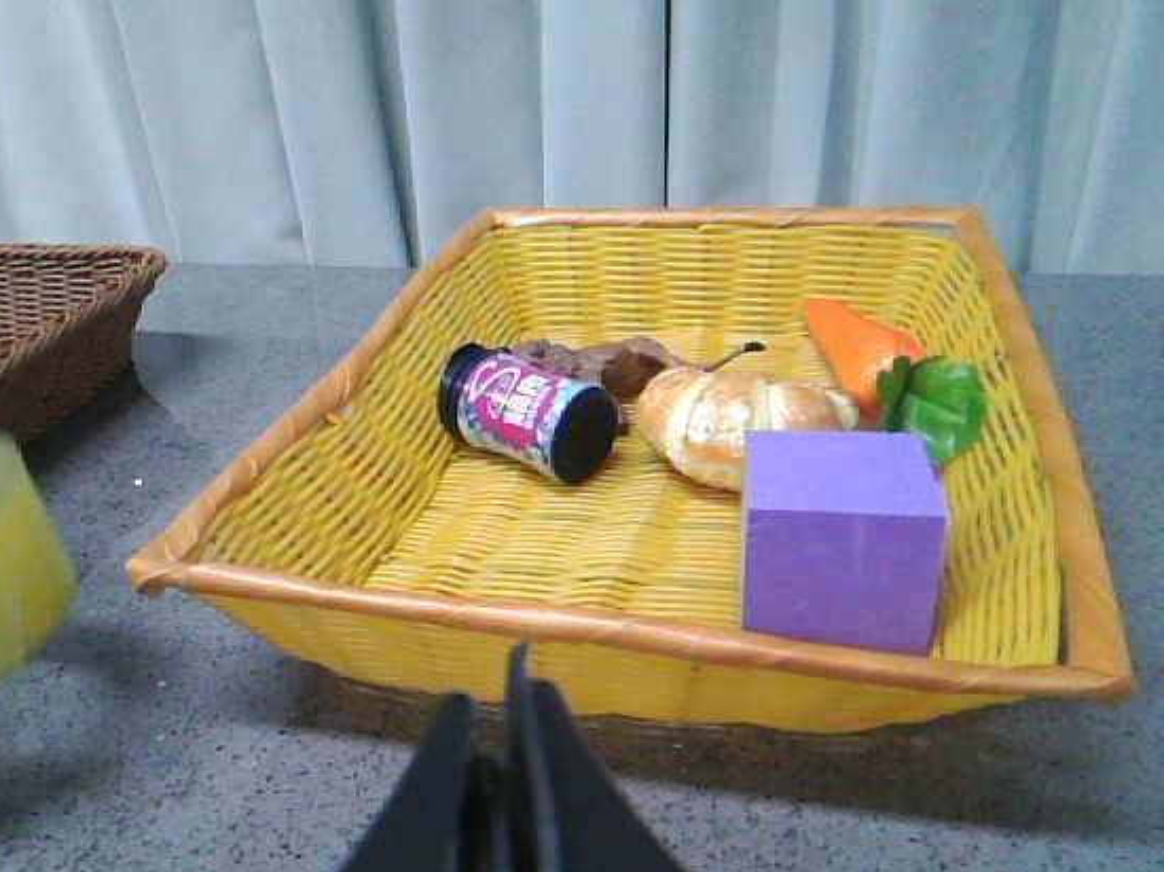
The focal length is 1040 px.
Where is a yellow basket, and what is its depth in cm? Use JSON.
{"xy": [390, 551], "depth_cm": 44.2}
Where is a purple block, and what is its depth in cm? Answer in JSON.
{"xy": [847, 509], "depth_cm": 33.0}
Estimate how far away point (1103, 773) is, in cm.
32.5
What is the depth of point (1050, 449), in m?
0.358
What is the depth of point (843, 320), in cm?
54.2
